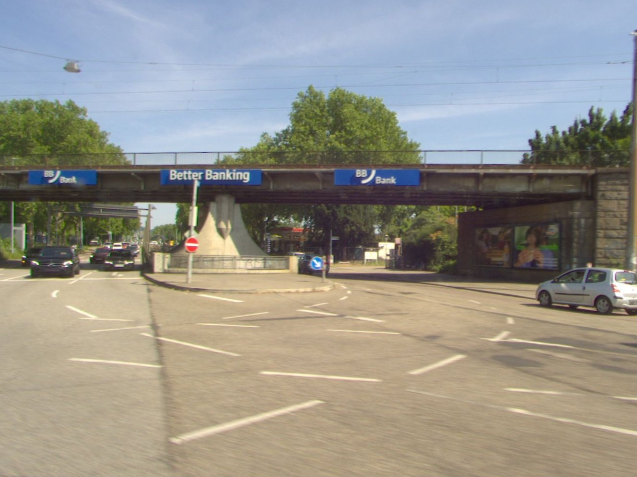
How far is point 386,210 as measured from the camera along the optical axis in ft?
216

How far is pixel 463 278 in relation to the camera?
1211 inches

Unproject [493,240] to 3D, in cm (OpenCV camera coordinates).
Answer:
(1188, 13, 3091)

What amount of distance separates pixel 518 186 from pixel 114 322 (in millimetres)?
22943

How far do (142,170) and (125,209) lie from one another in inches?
1922

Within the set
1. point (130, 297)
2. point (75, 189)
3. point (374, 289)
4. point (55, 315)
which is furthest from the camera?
point (75, 189)

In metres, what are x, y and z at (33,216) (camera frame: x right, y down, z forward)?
(-37.00, -2.70, 66.34)

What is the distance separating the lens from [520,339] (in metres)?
8.15

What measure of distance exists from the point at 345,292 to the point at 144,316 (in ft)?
29.9

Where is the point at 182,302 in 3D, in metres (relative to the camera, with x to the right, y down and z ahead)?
(-3.91, 1.83, 14.22)

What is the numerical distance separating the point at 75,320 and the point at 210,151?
69.0ft

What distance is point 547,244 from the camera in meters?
26.4

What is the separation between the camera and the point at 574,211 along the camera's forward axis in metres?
24.8

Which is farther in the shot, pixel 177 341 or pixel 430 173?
pixel 430 173

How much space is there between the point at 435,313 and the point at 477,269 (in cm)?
2197

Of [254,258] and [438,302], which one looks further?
[254,258]

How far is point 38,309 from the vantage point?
12.5 meters

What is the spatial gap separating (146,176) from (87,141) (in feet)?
116

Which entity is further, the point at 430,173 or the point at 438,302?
the point at 430,173

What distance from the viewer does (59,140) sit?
210ft

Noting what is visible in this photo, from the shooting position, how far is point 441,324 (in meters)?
10.1

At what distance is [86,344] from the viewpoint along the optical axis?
803 cm

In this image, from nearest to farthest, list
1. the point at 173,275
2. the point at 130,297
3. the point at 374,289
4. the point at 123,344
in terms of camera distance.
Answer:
the point at 123,344 → the point at 130,297 → the point at 374,289 → the point at 173,275
